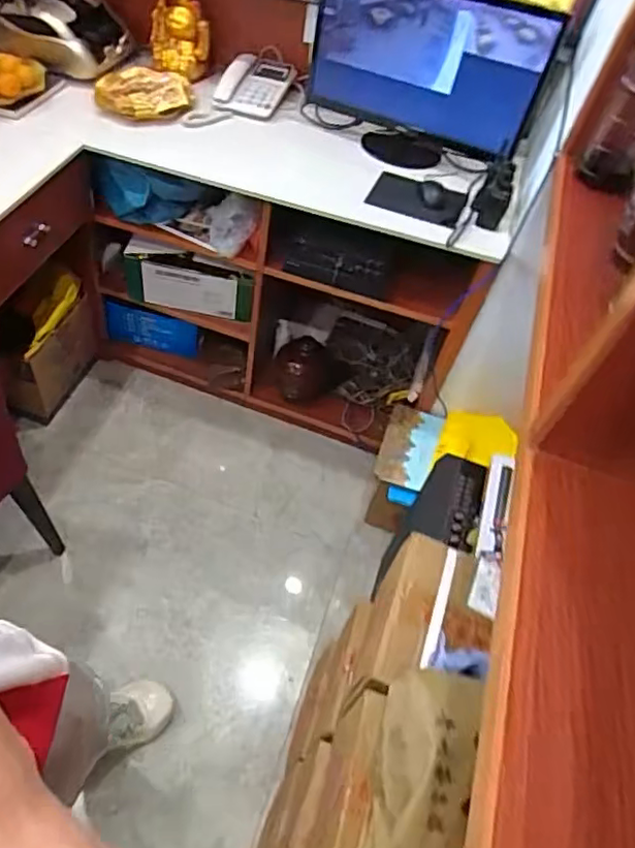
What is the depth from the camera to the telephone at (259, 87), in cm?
156.3
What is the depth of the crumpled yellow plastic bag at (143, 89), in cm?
155.2
